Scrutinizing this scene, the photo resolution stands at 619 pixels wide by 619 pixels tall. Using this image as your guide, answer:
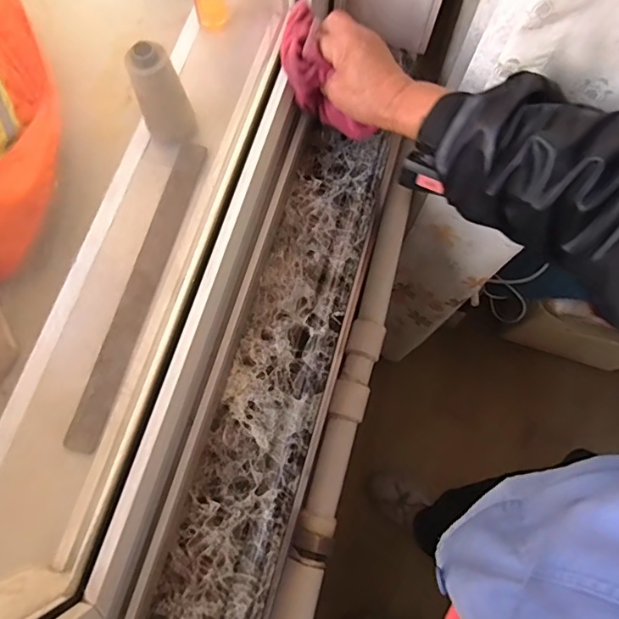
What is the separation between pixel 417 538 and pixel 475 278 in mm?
703

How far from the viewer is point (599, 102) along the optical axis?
0.436m

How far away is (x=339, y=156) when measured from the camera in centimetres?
55.3

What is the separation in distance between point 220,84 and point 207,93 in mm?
22

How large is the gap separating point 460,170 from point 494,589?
1.002 ft

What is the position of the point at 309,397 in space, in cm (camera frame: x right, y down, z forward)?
(-0.1, 8.1, 48.1)

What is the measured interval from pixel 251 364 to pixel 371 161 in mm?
256

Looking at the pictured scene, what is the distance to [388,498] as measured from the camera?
122.2 cm

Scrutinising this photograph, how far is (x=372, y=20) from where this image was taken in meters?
0.565

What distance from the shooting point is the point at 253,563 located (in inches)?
17.33

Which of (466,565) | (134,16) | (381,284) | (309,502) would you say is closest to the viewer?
(466,565)

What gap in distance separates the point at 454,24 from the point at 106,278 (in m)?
0.498

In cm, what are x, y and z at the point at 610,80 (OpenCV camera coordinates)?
(24.4, -18.6, 41.1)

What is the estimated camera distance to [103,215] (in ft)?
1.731

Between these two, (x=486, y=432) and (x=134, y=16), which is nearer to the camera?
(x=134, y=16)

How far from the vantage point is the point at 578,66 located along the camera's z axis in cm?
41.1

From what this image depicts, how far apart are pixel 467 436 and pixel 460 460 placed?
0.063m

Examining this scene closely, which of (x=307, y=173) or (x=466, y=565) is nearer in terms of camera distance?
(x=466, y=565)

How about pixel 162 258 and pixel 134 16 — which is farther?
pixel 134 16

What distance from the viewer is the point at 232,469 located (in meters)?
0.457

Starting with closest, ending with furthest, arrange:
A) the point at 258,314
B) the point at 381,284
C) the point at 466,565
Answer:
the point at 466,565
the point at 258,314
the point at 381,284

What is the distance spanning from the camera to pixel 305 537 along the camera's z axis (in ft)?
1.733

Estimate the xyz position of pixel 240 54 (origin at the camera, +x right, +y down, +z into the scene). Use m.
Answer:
(-0.089, -0.328, 0.644)
